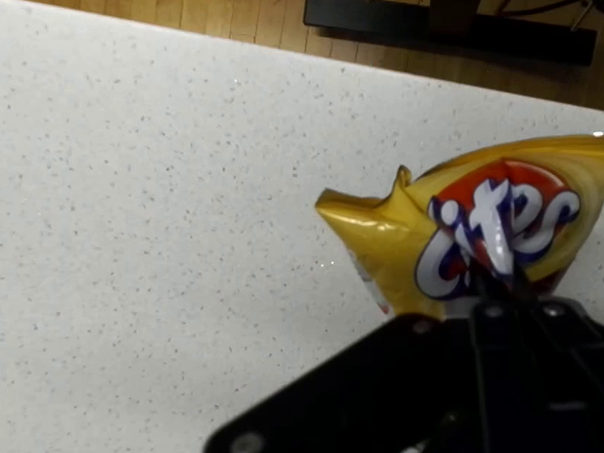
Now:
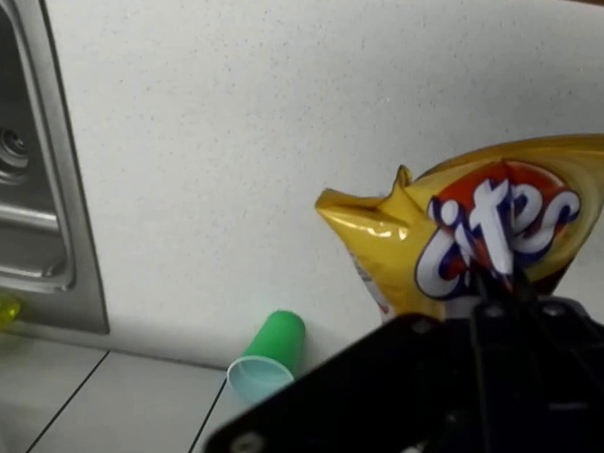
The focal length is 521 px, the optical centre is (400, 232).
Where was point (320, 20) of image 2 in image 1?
[228, 136]
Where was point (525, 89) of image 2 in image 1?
hidden
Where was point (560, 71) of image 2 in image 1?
out of view
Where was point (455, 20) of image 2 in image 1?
[443, 142]
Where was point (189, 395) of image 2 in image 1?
out of view
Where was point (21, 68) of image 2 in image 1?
out of view
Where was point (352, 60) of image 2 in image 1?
[275, 199]
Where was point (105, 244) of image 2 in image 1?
out of view
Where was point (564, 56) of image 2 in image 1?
out of view
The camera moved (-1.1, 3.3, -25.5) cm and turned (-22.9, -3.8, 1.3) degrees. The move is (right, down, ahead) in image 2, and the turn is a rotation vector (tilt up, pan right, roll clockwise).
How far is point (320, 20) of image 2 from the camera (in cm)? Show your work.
Same point in image 1: (228, 136)
Lens distortion: small
With the camera's turn undone = (228, 136) rotated by (22.9, 3.8, -1.3) degrees = (235, -101)
Shift in y = -101 - 20 = -121 px
Pixels from centre = -101 - 232 = -333 px
Depth = (focal length * move down - pixels from centre * move ahead) / shift = (521 * 3.3 - (-333) * (-25.5)) / (-121) = (1719.3 - 8491.5) / (-121) = -6772.2 / (-121) = 56.0 cm
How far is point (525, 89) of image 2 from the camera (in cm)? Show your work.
Same point in image 1: hidden, so can't triangulate
Depth by eye ~ 57.6 cm
